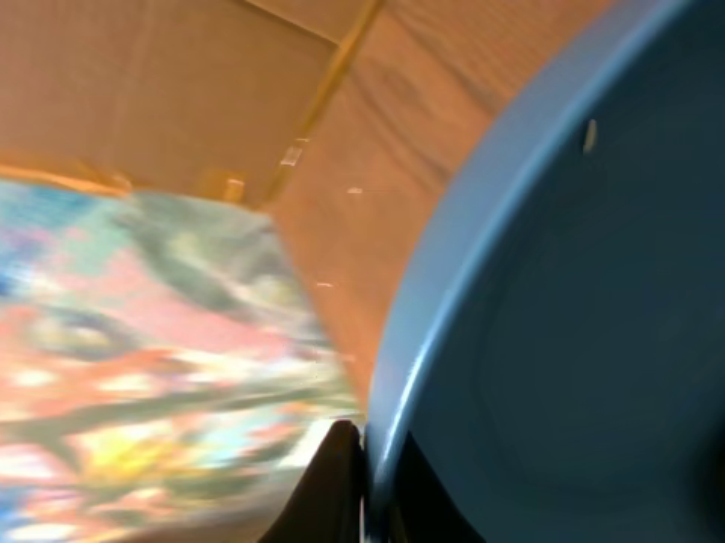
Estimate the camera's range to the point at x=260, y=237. ~0.63 m
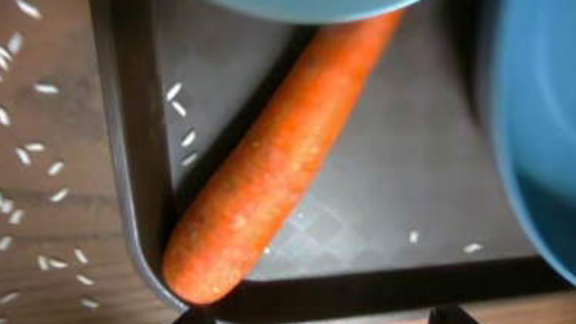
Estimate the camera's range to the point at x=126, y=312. ~0.20 m
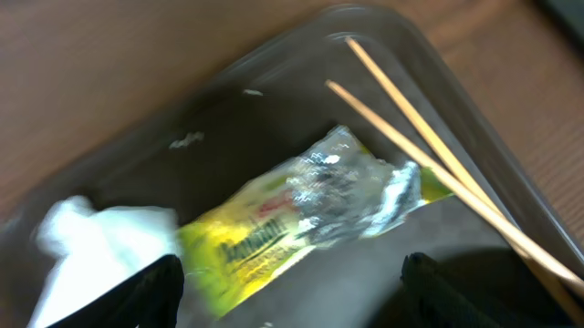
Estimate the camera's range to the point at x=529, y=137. ~0.19 m
